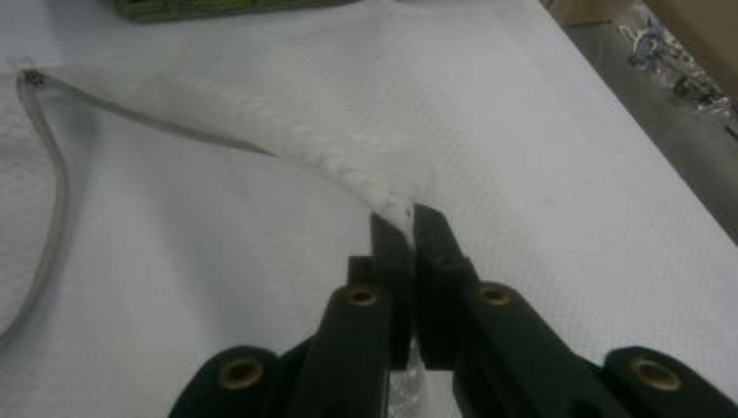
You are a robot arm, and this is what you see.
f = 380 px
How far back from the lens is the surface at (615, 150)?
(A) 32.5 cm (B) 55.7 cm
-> A
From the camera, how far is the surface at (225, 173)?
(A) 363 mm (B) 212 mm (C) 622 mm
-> B
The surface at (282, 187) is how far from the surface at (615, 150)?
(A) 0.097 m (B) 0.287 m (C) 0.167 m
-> B
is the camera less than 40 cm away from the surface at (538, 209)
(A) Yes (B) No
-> A
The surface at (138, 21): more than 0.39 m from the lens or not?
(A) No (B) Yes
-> A
